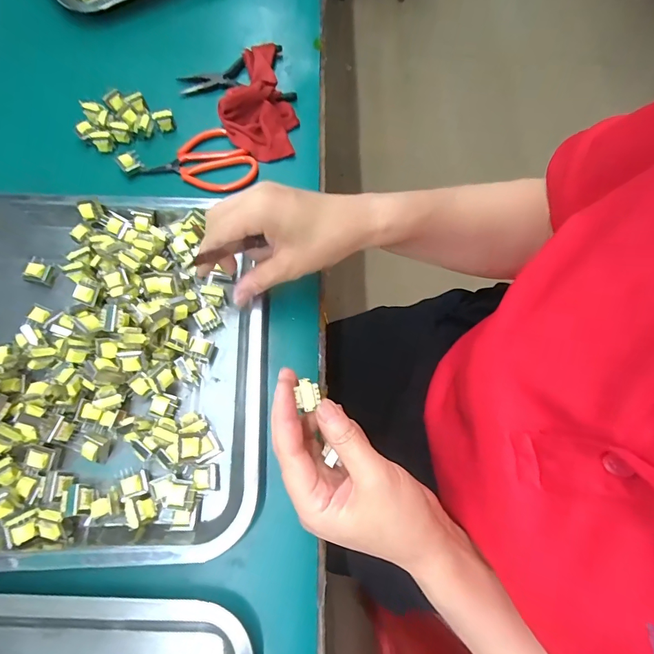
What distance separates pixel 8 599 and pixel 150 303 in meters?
0.21

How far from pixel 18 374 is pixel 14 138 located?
41.9 cm

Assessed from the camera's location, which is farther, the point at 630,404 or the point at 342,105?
the point at 342,105

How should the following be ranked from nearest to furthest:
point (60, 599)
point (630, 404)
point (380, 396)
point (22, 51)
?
1. point (630, 404)
2. point (60, 599)
3. point (380, 396)
4. point (22, 51)

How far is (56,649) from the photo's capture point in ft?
0.83

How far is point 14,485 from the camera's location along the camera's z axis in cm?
27.5

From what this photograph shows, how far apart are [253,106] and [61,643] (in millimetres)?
461

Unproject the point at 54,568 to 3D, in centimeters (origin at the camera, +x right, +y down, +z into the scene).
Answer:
(-17.6, 15.6, 25.6)

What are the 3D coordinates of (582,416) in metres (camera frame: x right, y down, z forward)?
(0.121, 0.042, 0.187)

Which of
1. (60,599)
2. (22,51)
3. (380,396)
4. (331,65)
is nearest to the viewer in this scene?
(60,599)

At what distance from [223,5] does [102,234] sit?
1.108 ft

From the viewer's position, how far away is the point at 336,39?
56.02 inches

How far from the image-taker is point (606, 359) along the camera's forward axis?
18.3 centimetres

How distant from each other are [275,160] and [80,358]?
257 mm

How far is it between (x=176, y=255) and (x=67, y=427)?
6.26 inches

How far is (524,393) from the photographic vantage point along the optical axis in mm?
214

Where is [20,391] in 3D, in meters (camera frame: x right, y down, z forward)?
(-0.230, 0.048, 0.298)

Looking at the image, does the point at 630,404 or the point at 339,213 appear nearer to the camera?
the point at 630,404

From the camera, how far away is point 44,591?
0.829ft

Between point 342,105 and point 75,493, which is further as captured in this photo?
point 342,105

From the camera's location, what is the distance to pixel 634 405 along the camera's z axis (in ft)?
0.56

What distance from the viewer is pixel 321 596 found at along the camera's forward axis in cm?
28.2

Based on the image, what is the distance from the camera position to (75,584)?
0.26 m
